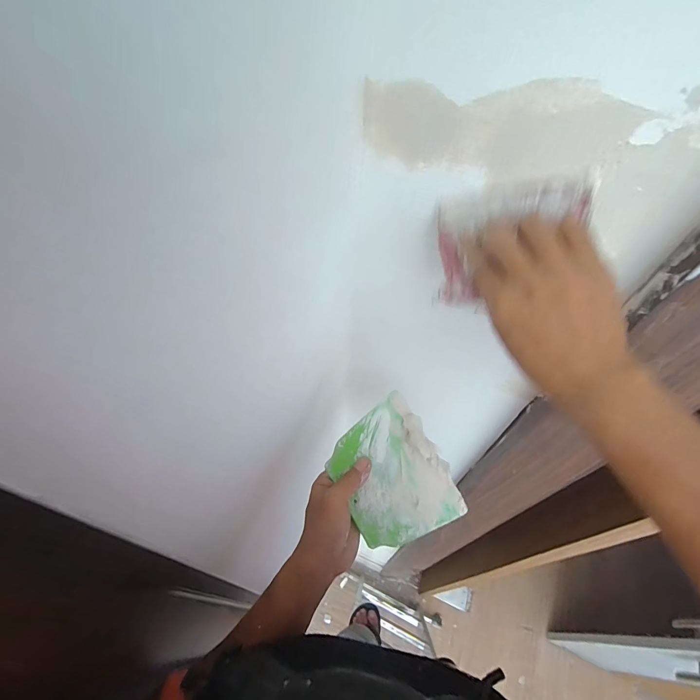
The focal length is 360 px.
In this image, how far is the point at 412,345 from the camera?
61.6 cm

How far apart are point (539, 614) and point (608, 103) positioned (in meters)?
2.532

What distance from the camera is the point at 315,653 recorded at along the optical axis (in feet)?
0.977

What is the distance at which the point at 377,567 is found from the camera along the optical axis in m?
2.023

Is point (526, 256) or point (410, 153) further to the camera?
point (410, 153)

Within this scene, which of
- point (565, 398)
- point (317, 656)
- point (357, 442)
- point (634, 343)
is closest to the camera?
point (565, 398)

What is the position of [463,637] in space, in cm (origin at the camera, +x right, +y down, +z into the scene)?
(62.3, 158.2, 198.4)

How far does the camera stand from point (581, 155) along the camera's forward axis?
0.906ft

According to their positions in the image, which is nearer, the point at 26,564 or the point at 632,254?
the point at 26,564

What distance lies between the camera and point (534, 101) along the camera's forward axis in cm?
26.5

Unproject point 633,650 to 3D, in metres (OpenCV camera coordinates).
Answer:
(1.357, 1.439, 1.728)

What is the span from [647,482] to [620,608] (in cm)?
227.1

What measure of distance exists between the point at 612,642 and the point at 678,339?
7.441ft

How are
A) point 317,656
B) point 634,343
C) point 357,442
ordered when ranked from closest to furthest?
point 317,656
point 634,343
point 357,442

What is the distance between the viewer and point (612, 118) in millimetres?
255

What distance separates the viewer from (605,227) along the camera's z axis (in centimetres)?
30.4

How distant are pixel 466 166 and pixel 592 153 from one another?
9.4cm

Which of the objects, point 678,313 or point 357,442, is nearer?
point 678,313

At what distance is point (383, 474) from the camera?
443 millimetres

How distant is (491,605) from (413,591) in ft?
1.434

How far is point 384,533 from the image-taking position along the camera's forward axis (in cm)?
42.5

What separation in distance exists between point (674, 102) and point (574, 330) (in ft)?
0.532

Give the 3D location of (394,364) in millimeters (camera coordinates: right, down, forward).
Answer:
(76, 26, 623)
